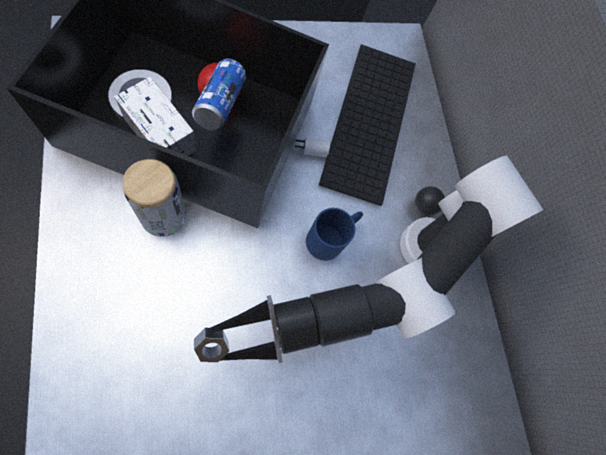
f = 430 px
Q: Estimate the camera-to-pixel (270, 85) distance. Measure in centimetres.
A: 88.0 cm
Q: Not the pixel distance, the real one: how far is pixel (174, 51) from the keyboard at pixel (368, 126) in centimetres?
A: 42.4 cm
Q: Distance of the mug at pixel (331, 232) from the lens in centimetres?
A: 80.7 cm
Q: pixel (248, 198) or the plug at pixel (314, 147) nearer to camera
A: pixel (248, 198)
